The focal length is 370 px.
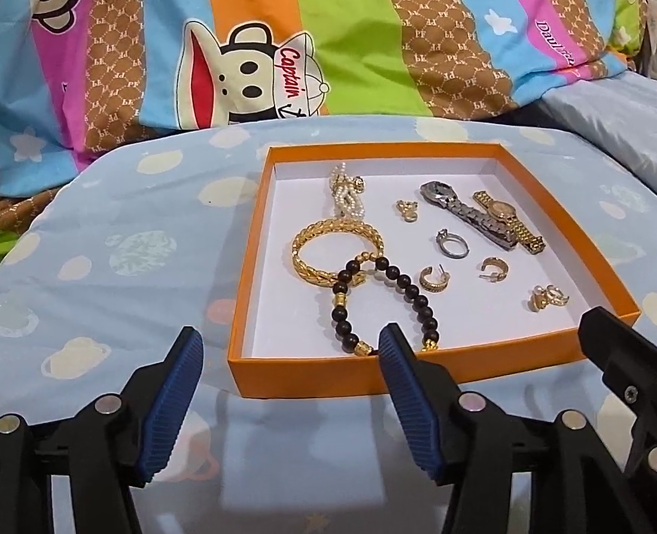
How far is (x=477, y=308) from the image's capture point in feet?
0.64

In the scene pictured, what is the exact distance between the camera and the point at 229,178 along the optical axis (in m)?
0.31

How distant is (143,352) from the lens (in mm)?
176

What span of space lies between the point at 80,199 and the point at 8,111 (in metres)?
0.27

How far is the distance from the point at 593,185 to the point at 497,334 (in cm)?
24.5

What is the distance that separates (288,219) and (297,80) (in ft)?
1.00

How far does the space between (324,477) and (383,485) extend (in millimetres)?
24

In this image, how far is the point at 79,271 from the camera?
221 mm

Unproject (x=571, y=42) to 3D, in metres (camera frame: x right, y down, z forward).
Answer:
(0.494, -0.415, 0.503)

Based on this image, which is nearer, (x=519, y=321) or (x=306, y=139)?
(x=519, y=321)

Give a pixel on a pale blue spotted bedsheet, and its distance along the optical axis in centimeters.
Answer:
(97, 300), 20.2 centimeters

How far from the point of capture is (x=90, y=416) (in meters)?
0.07

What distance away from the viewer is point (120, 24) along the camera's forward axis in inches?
16.45

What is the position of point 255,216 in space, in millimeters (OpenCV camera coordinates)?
(-44, -31, 220)

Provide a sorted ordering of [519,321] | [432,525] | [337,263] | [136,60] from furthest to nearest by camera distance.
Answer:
1. [136,60]
2. [337,263]
3. [519,321]
4. [432,525]

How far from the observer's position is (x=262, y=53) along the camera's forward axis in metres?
0.45

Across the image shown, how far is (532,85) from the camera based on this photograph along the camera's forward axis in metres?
0.45

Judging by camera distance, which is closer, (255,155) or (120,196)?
(120,196)
